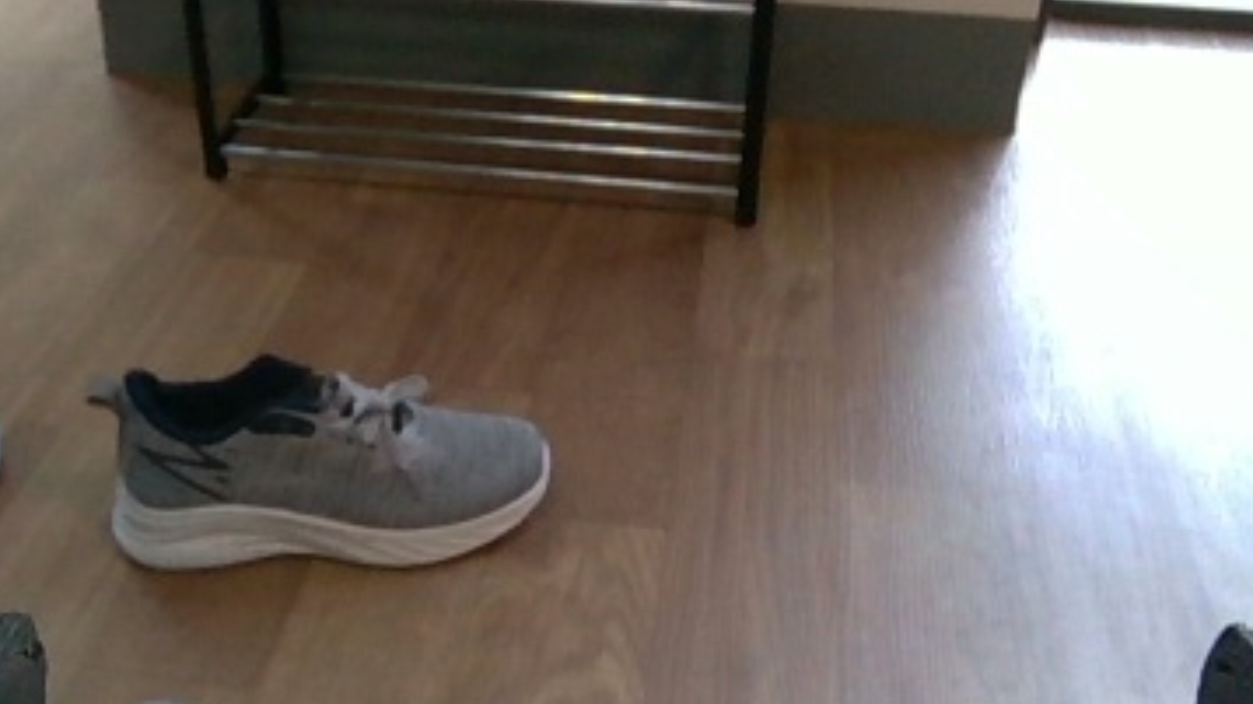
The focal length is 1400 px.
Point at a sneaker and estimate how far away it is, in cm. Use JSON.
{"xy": [278, 457], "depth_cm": 82.9}
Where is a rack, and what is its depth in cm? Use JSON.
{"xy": [582, 138], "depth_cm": 137.4}
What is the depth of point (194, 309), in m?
1.084
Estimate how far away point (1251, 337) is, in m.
1.058
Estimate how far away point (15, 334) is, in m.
1.052
